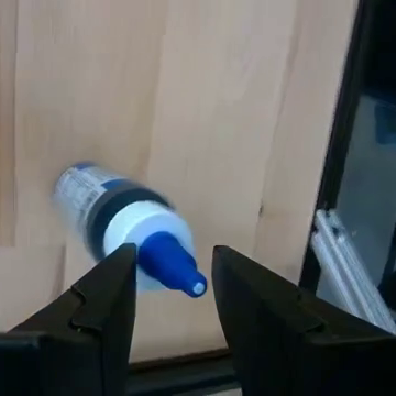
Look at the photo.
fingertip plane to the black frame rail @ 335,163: 0.169 meters
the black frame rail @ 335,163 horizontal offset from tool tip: right 0.133 meters
